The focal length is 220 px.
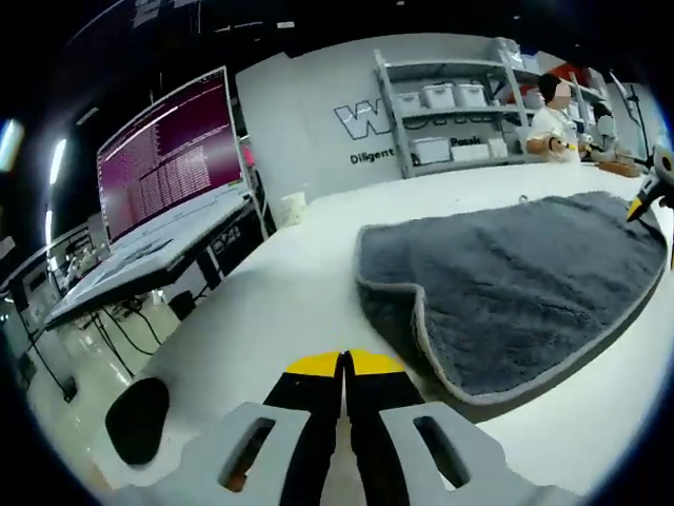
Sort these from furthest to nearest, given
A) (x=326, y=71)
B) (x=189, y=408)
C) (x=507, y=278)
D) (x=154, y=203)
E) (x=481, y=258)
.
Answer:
(x=326, y=71)
(x=154, y=203)
(x=481, y=258)
(x=507, y=278)
(x=189, y=408)

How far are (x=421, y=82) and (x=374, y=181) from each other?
56.92 inches

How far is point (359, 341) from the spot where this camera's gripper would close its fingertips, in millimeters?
50

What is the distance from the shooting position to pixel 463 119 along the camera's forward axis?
2.13 meters

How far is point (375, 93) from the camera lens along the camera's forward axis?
7.078ft

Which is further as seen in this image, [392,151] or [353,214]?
[392,151]

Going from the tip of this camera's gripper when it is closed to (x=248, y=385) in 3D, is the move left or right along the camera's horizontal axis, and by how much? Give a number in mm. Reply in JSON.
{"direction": "left", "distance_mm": 72}

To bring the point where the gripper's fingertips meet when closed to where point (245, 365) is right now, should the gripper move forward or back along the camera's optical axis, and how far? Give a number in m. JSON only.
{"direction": "forward", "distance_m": 0.043}

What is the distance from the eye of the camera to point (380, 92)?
7.035 feet

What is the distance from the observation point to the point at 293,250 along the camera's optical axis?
0.43 m

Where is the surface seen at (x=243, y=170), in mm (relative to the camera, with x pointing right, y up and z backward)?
(-144, 122, -292)

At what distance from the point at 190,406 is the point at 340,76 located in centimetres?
301.4

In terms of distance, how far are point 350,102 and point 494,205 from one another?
8.315 feet

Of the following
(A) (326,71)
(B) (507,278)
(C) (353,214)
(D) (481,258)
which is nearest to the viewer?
(B) (507,278)

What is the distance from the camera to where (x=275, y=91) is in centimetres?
209.1

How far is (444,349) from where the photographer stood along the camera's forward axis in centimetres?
12.9

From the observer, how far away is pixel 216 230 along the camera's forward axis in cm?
17.7

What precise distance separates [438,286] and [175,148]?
41.4 cm

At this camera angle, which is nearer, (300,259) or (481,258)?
(481,258)

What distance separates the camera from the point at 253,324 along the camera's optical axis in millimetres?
226

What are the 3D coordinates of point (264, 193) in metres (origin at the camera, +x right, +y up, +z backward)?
(-0.930, 0.721, -2.543)

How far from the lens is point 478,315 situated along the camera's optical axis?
146mm

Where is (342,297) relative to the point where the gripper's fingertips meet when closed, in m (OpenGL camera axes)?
(0.004, 0.003, -0.109)

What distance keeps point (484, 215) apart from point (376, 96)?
2582mm

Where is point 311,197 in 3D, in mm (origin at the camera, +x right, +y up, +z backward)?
(-356, 649, -2565)

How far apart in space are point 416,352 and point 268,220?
273.2cm

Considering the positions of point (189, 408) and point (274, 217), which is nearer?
point (189, 408)
